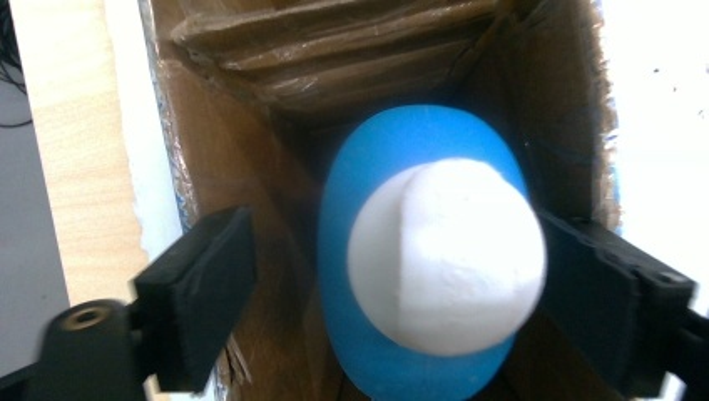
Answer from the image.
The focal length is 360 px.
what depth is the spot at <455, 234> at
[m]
Around 0.053 m
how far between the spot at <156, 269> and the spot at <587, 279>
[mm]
Around 79 mm
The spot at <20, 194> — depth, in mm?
Around 995 mm
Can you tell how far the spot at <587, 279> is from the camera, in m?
Around 0.069 m
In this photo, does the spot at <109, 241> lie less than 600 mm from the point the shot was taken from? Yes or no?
Yes
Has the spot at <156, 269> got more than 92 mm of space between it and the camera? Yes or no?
No
